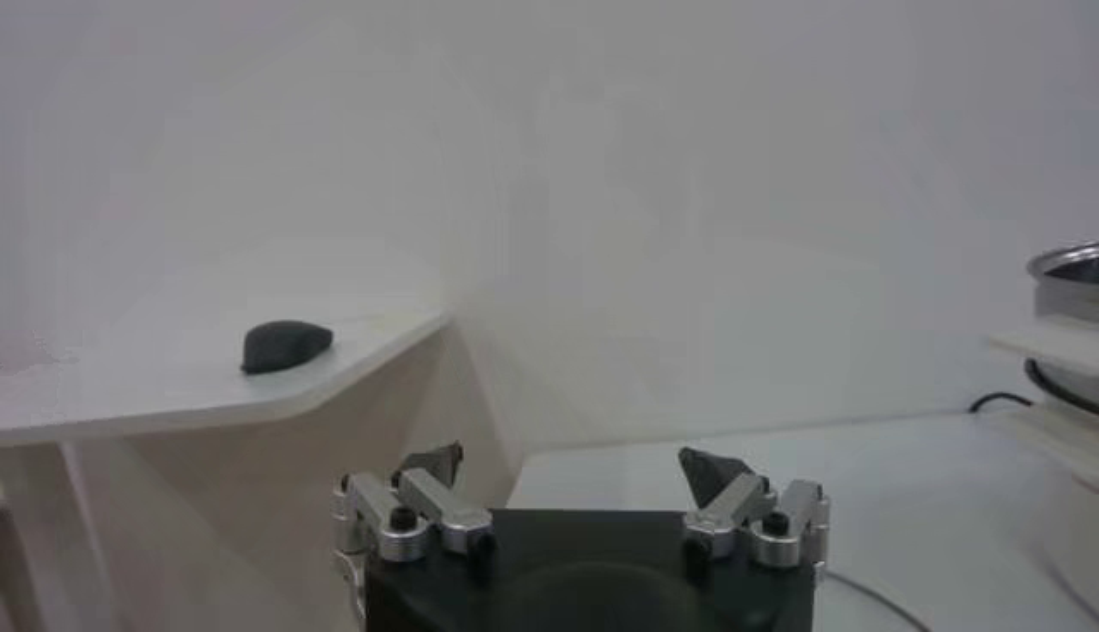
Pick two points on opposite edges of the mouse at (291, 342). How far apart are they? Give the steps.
Real span: about 8.4 cm
Edges: (245, 351), (331, 336)
Apparent span = sqrt((331 - 245)^2 + (351 - 336)^2) = 87 px
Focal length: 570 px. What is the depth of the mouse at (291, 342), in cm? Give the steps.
Distance = focal length * real span / apparent span = 570 * 8.4 / 87 = 55.0 cm
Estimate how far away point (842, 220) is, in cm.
64.9
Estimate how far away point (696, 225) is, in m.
0.668
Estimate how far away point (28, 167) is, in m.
0.730
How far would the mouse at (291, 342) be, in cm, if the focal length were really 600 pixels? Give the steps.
Distance = focal length * real span / apparent span = 600 * 8.4 / 87 = 57.9 cm
